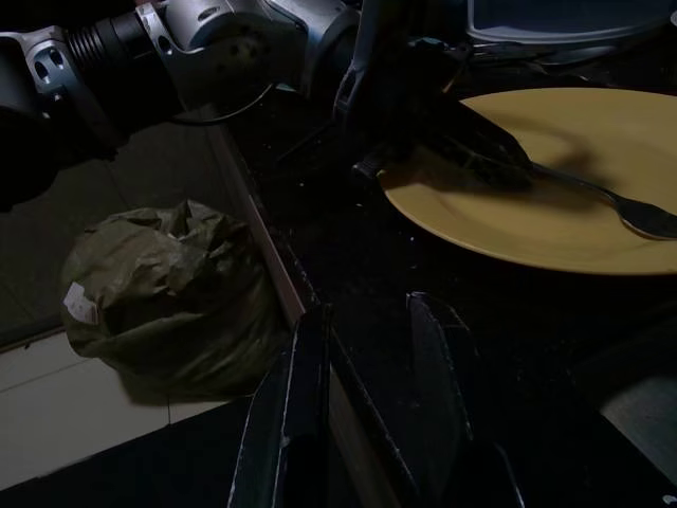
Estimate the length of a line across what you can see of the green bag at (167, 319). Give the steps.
Physical size ≈ 45.9 cm
Edges: (140, 379), (216, 212)
Size in the image = √((216 - 140)² + (379 - 212)²) = 183 px
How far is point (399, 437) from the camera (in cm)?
14.8
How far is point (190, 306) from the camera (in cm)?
98.1
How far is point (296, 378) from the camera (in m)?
0.078
